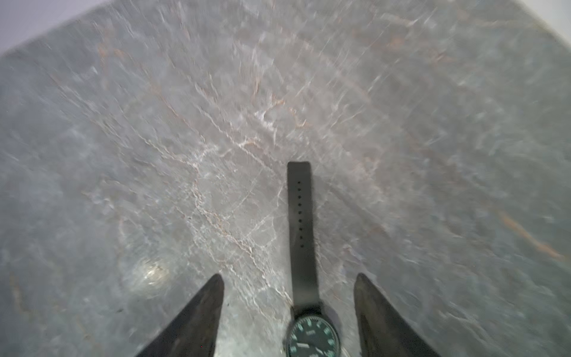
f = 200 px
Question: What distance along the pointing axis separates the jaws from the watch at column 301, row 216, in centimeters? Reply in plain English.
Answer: Moving straight along its axis, the tool tip reaches the level of the watch at column 301, row 216 after 7.6 centimeters.

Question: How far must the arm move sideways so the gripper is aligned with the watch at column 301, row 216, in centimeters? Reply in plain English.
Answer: For the fingers to line up with the watch at column 301, row 216, the hand should shift 1.2 centimeters right.

